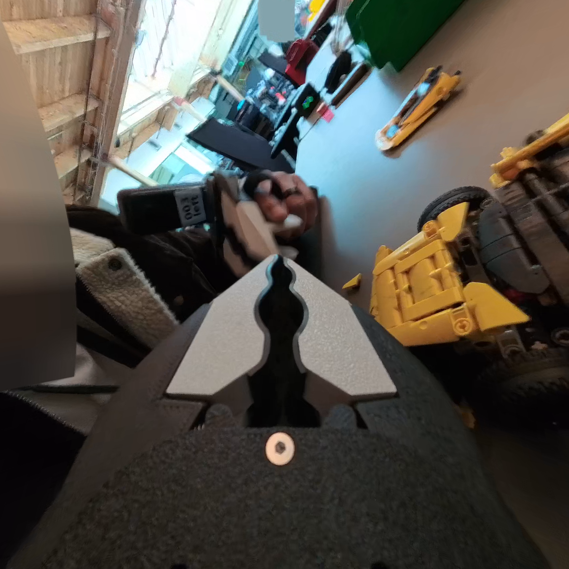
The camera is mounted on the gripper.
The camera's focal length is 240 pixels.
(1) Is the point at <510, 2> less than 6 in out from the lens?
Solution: No
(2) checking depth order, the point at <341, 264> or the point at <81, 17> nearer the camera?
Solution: The point at <341, 264>
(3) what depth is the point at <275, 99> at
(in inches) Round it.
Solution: Approx. 159 in
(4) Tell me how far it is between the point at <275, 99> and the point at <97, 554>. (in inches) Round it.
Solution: Approx. 201 in
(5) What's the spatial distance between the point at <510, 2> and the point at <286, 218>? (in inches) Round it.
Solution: Approx. 13 in
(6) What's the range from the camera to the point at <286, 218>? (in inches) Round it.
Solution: Approx. 8 in
